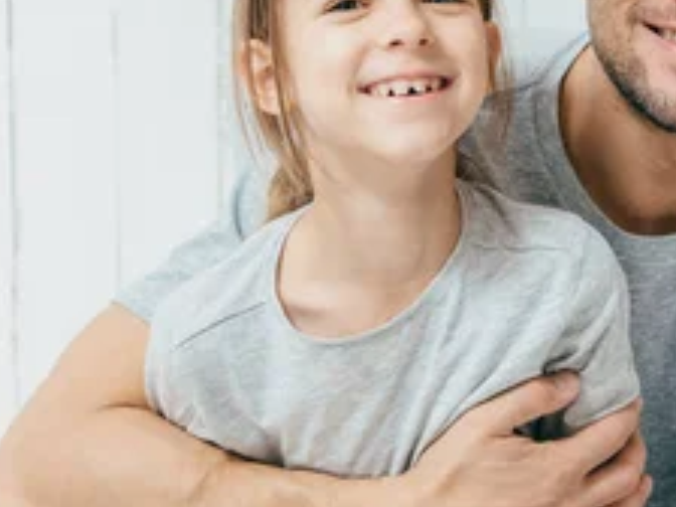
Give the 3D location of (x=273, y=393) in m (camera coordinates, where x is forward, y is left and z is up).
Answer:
(1.63, 0.05, -0.12)

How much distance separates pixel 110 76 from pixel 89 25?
0.06 m

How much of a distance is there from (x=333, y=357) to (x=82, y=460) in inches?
9.9

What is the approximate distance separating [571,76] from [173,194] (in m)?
0.58

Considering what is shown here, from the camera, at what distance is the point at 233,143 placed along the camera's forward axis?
7.36ft

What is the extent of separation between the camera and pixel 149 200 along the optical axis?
2266mm

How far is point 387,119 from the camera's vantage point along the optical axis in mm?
1534

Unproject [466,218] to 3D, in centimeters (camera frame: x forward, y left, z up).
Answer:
(165, -11, 3)

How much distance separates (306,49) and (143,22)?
0.71m

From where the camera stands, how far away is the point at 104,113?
2.25m

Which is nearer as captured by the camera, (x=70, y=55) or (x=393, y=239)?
(x=393, y=239)

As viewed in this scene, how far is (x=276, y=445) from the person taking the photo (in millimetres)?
1680

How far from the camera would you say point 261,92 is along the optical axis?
1661 mm

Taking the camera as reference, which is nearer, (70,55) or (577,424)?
(577,424)

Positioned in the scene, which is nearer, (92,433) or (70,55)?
(92,433)

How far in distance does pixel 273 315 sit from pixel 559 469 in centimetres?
27

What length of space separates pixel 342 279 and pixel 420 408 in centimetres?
13

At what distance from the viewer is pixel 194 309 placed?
1.66m

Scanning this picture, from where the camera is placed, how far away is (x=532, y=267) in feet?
5.28

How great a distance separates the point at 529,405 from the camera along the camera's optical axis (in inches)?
62.3

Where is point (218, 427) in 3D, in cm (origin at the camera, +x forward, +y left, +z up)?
(167, 10, -15)
